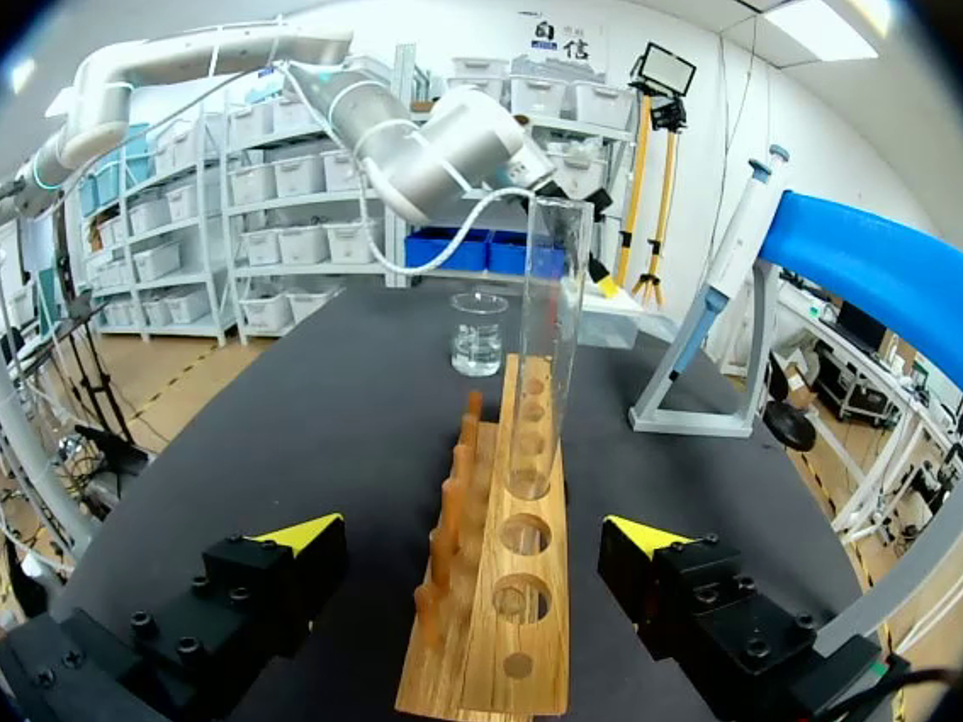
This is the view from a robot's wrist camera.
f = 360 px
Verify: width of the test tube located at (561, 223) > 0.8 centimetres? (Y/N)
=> Y.
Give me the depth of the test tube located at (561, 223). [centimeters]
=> About 9.9 centimetres.
